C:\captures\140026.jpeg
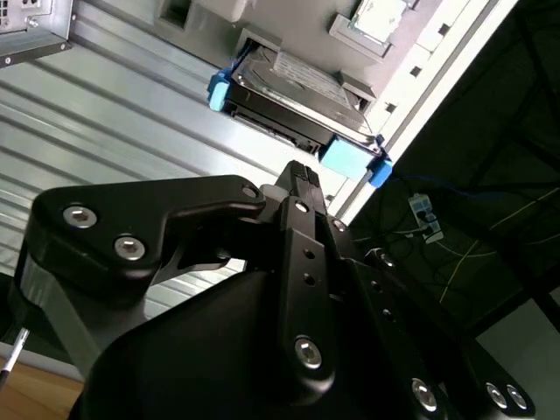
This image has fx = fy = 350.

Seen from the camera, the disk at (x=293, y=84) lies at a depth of 22.5 cm.
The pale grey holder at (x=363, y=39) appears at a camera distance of 29.9 cm.
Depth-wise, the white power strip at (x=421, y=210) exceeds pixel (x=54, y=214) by 127.0 cm.
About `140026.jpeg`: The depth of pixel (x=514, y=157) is 119.1 cm.
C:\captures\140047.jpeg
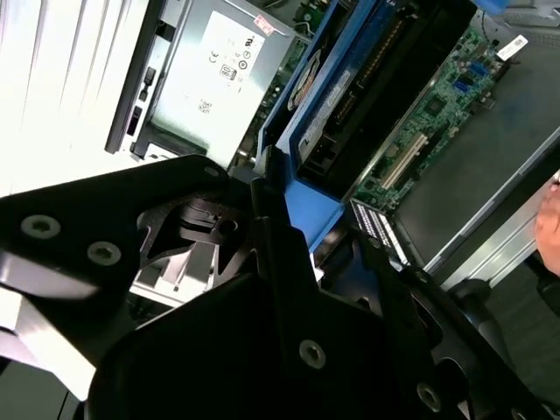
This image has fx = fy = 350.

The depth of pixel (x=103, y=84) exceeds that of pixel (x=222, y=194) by 32.0 cm.
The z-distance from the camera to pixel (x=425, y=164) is 47.0 cm.
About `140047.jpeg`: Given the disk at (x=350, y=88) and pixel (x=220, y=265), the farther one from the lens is the disk at (x=350, y=88).
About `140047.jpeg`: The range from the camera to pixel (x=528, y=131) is 33.4 cm.
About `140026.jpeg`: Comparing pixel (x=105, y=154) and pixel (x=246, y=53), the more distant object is pixel (x=105, y=154).
